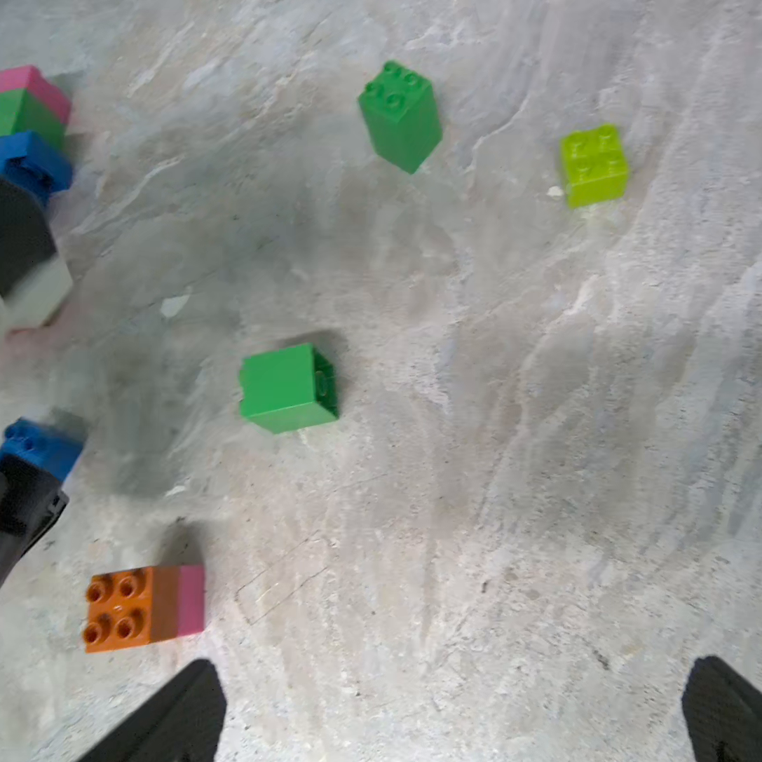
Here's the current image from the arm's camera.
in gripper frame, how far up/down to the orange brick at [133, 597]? 7.6 cm down
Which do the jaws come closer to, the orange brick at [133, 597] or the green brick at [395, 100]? the orange brick
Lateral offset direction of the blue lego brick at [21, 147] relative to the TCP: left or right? left
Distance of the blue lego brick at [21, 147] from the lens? approximately 31.8 cm
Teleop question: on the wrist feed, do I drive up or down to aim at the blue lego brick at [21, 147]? up
